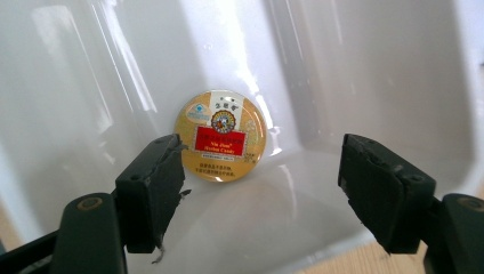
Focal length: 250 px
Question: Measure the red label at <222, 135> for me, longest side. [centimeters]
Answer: 3.6

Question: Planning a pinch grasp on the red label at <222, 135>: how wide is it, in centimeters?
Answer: 1.6

